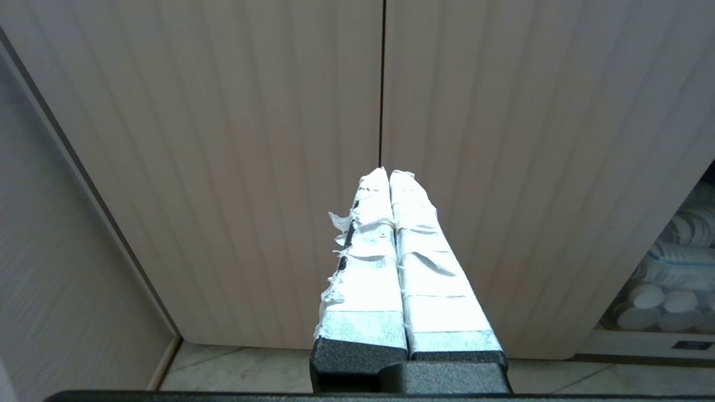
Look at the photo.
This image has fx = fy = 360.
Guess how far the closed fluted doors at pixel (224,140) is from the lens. 0.455 meters from the camera.
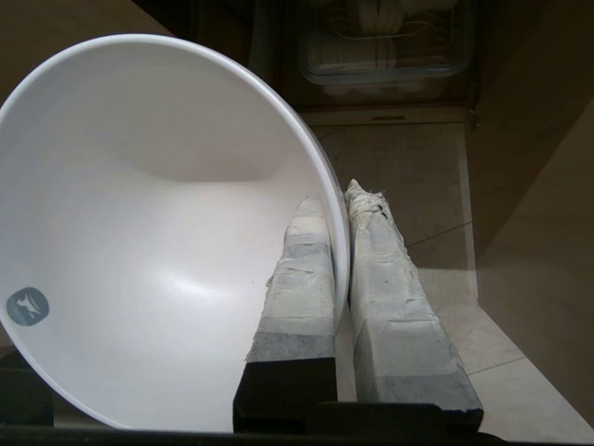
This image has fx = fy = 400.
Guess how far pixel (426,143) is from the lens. 0.946 meters from the camera.
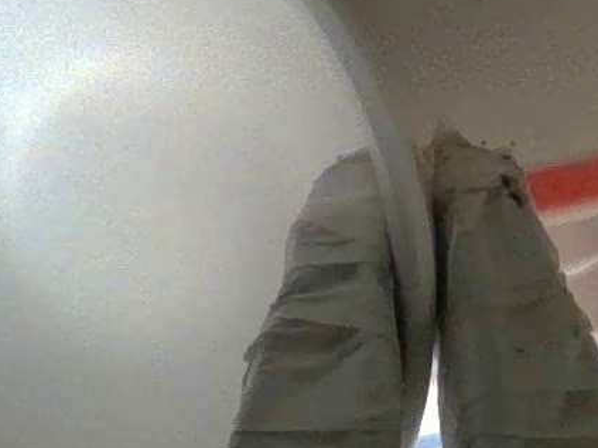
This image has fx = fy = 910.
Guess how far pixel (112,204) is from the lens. 0.167 meters from the camera.
